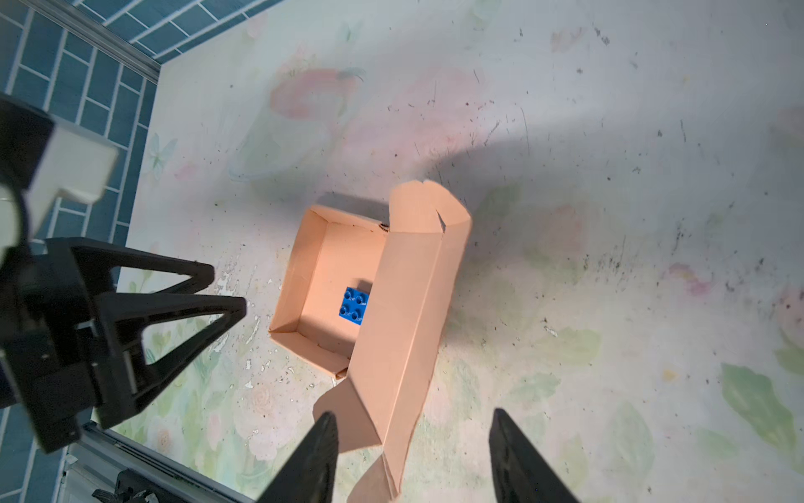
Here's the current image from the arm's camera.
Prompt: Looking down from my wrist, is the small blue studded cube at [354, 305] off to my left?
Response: Yes

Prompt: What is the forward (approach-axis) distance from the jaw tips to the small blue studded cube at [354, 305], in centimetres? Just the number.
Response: 19.7

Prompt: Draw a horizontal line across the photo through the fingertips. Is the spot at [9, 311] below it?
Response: No

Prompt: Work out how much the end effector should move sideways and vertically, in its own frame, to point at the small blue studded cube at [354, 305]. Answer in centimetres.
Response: 5.6 to the left, then 9.1 down

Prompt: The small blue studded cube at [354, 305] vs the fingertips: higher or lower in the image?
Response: Higher

